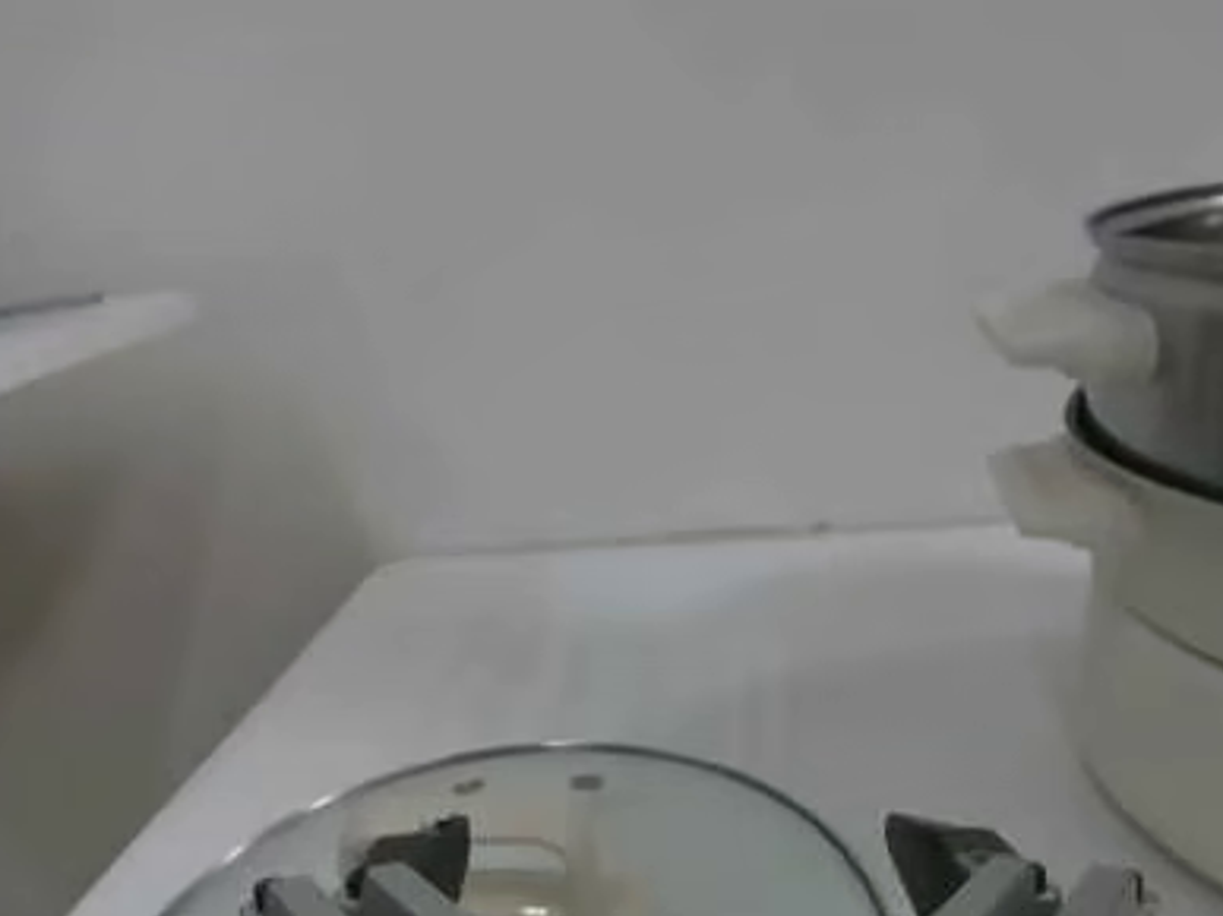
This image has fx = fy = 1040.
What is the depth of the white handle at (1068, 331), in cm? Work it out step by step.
Actual size ~ 5.6 cm
Opposite edges: (981, 331), (1155, 331)
Size in pixels = 1155 - 981 = 174 px
Distance = focal length * actual size / size in pixels = 1040 * 5.6 / 174 = 33.5 cm
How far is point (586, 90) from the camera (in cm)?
62.7
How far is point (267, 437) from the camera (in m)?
0.74
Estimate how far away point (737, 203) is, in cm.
64.3
